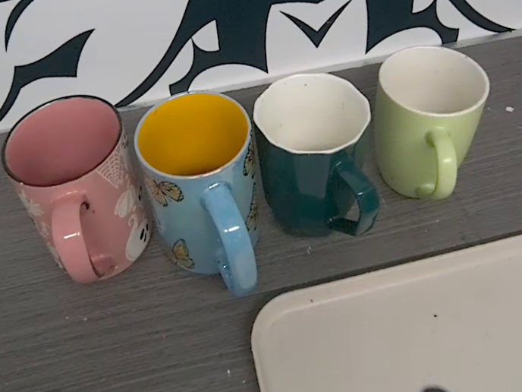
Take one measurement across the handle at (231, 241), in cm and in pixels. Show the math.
Real size ~ 7.6 cm
Edges: (215, 183), (246, 293)
Size in the image = sqrt((246 - 215)**2 + (293 - 183)**2) = 114 px
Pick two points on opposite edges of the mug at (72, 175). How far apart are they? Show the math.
Real size ~ 13.5 cm
Edges: (48, 102), (106, 277)
Size in the image = sqrt((106 - 48)**2 + (277 - 102)**2) = 184 px
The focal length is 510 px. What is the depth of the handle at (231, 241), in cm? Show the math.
Depth = focal length * real size / size in the image = 510 * 7.6 / 114 = 34.0 cm
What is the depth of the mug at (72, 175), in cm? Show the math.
Depth = focal length * real size / size in the image = 510 * 13.5 / 184 = 37.4 cm
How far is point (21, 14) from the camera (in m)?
0.524
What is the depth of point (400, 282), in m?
0.394
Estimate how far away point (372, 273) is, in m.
0.389
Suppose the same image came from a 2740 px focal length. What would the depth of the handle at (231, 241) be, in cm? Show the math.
Depth = focal length * real size / size in the image = 2740 * 7.6 / 114 = 182.7 cm
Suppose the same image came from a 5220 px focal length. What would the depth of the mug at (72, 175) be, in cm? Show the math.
Depth = focal length * real size / size in the image = 5220 * 13.5 / 184 = 383.0 cm
